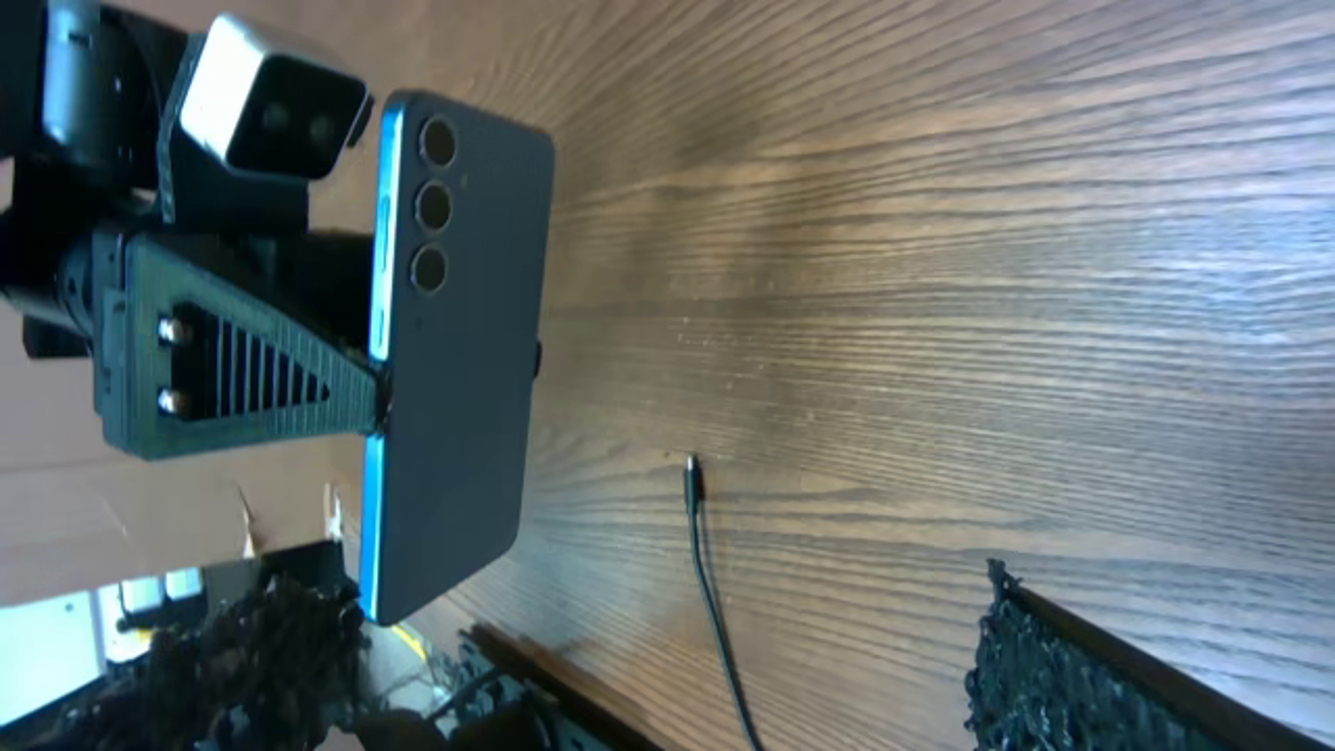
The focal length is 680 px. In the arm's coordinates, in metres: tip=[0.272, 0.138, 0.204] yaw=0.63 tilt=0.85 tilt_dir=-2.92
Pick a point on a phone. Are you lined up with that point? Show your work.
Phone: pixel (466, 163)
Spot straight below the gripper: (1092, 420)
Error right in the image: about -0.120 m
Error up in the image: about 0.081 m
Image right, in the arm's axes = (cos(yaw), sin(yaw)) = (cos(0.63), sin(0.63)) = (0.808, 0.589)
Image up, in the arm's axes = (-sin(yaw), cos(yaw)) = (-0.589, 0.808)
Move = error right * image right + error up * image up = -0.120 * (0.808, 0.589) + 0.081 * (-0.589, 0.808) = (-0.145, -0.005) m
Target = tip + move = (0.272, 0.138) + (-0.145, -0.005) = (0.127, 0.133) m
Distance to move = sqrt((-0.145)^2 + (-0.005)^2) = 0.145 m
Lined up (within 0.02 m)? 0.145 >= 0.02, so no
